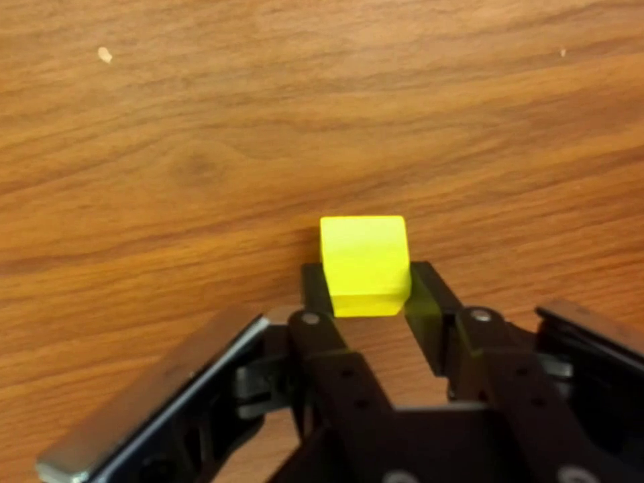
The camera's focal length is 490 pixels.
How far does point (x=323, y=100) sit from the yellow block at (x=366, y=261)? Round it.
6 centimeters.
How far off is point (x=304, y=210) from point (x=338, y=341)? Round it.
8 centimeters.
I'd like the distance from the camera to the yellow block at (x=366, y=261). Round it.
16 centimeters.
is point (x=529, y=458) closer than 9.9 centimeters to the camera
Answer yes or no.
Yes.
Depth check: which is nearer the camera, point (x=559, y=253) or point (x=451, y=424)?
Point (x=451, y=424).
